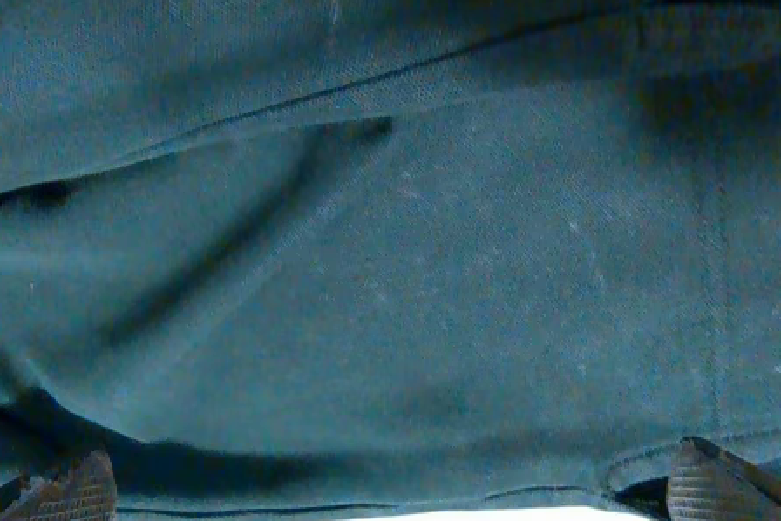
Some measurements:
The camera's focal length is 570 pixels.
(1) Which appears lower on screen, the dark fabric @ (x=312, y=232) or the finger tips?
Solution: the finger tips
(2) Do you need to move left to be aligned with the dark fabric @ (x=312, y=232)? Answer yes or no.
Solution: yes
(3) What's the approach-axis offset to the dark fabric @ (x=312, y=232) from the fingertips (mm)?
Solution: 73
